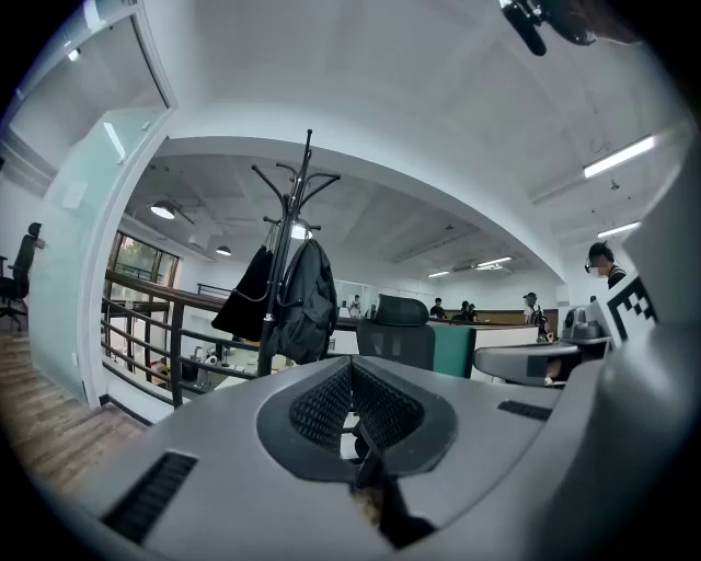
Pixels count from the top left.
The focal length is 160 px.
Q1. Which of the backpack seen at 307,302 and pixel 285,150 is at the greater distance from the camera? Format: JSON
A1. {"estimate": "pixel 285,150"}

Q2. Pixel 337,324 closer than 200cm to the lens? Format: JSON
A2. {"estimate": true}

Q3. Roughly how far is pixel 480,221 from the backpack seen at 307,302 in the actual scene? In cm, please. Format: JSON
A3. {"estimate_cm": 205.9}

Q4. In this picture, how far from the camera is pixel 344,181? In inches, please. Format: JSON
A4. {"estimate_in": 122.3}

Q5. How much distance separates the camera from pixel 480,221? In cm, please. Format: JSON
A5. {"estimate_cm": 154.1}

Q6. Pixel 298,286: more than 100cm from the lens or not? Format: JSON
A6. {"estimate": false}

